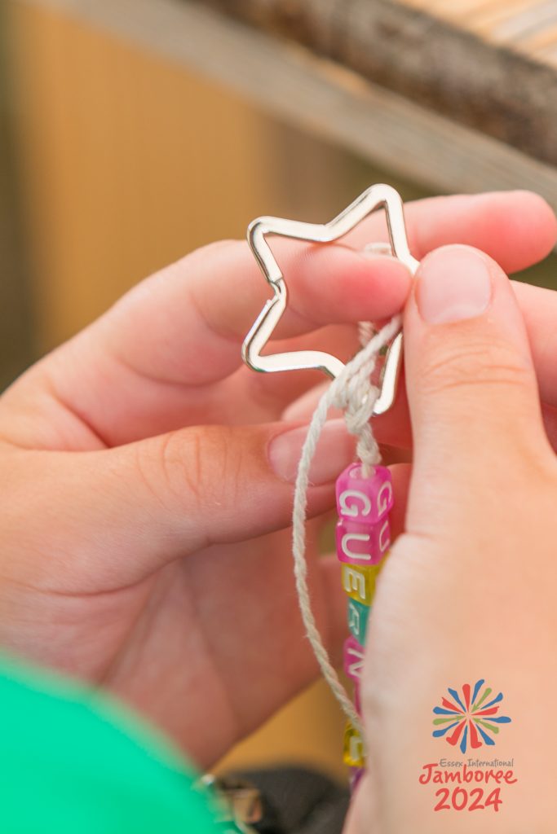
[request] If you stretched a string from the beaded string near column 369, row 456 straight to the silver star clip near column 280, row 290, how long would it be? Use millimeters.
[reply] 28
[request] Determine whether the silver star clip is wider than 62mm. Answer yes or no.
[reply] no
